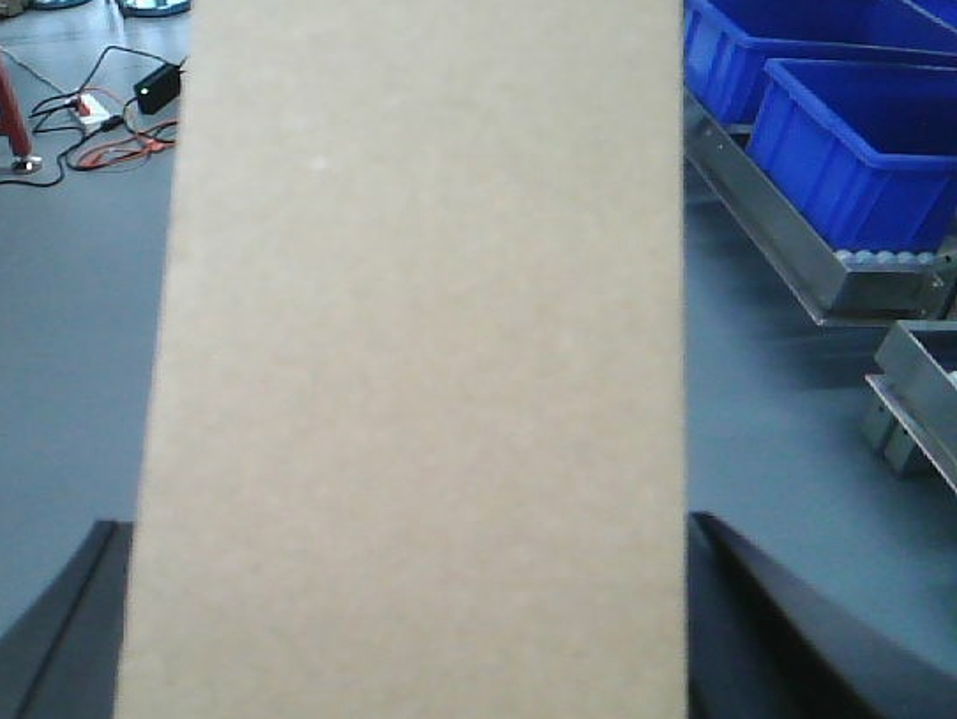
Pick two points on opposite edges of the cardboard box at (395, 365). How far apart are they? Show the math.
Physical size ~ 4.8 cm
Endpoints: (156, 365), (682, 365)
Apparent size = 682 - 156 = 526 px
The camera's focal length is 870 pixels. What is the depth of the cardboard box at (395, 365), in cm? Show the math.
Depth = focal length * physical size / apparent size = 870 * 4.8 / 526 = 7.9 cm
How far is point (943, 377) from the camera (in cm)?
121.4
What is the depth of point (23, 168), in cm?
214.3
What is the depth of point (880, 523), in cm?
107.9
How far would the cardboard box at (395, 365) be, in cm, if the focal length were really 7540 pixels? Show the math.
Depth = focal length * physical size / apparent size = 7540 * 4.8 / 526 = 68.8 cm
